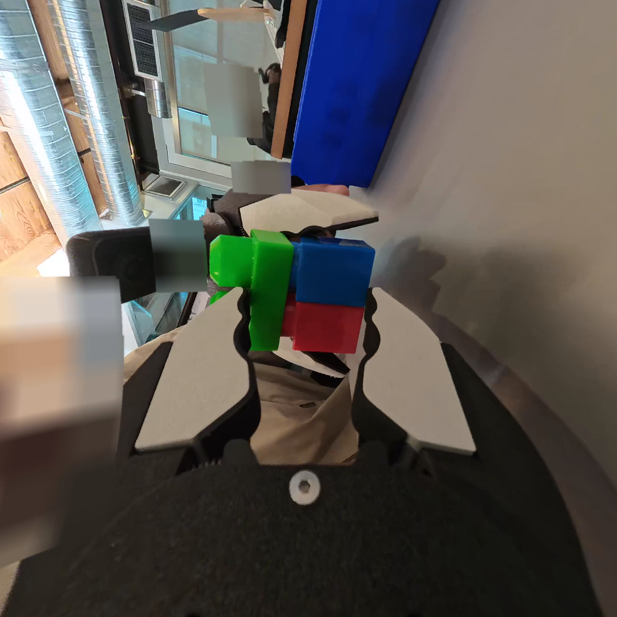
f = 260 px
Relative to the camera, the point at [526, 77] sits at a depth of 12.8cm.
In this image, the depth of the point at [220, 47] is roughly 378.2cm.
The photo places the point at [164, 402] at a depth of 6.9cm.
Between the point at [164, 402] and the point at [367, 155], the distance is 33.1cm.
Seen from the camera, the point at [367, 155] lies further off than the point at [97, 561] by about 26.4cm.
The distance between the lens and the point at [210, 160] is 485.2cm.
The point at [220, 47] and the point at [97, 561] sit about 552.0cm from each other.
